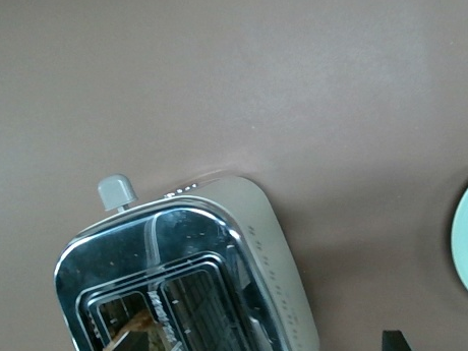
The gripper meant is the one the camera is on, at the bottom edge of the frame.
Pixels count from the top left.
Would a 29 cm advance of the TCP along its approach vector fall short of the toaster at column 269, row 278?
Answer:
No
